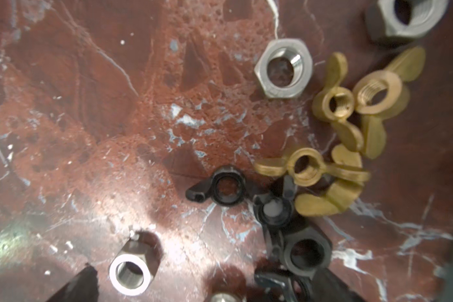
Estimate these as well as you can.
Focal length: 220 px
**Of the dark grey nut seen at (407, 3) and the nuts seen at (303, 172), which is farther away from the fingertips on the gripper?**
dark grey nut

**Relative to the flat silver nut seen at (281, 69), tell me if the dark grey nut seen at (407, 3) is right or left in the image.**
right

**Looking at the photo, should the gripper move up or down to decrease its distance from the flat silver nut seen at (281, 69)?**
up

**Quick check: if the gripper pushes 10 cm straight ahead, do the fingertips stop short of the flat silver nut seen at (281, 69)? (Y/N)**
N

